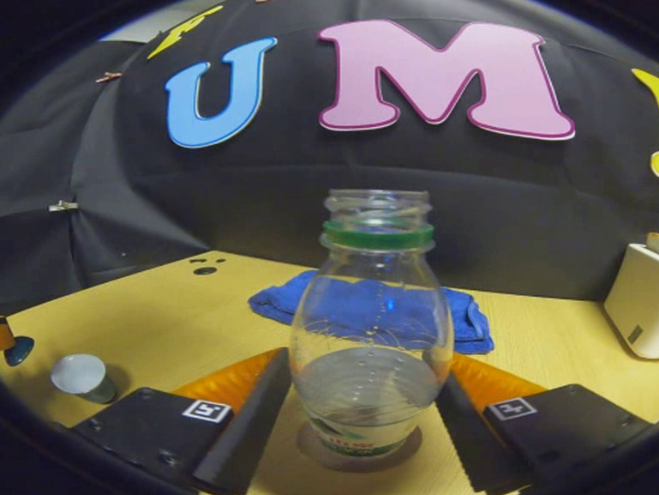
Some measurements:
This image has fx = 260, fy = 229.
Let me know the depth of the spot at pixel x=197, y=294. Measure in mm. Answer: Approx. 407 millimetres.
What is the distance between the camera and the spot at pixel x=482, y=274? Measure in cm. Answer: Approx. 39.7 centimetres.
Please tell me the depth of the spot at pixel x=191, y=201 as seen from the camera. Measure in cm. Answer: Approx. 53.1 centimetres.
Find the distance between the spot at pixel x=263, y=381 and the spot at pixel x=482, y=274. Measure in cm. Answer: Approx. 42.0 centimetres.
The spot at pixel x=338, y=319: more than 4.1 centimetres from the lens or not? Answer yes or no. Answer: Yes.
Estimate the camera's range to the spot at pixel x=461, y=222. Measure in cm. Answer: Approx. 37.4 centimetres.
